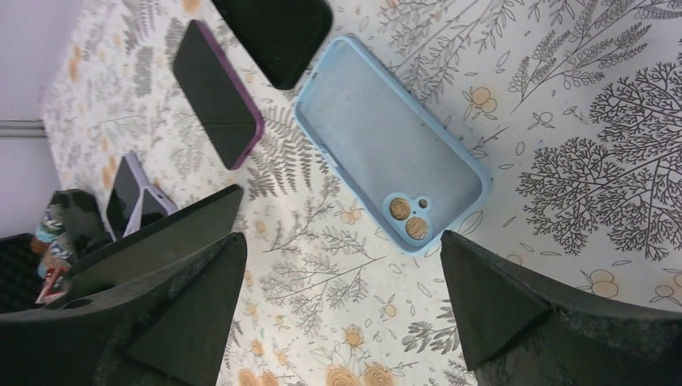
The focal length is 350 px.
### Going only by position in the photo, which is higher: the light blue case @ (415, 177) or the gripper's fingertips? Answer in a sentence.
The light blue case @ (415, 177) is higher in the photo.

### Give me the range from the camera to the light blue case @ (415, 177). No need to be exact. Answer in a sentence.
The camera's distance to the light blue case comes out to 9 in.

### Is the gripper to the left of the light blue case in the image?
Yep.

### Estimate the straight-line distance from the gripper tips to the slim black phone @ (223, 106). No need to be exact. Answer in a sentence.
The straight-line distance between the gripper tips and the slim black phone @ (223, 106) is 9 in.

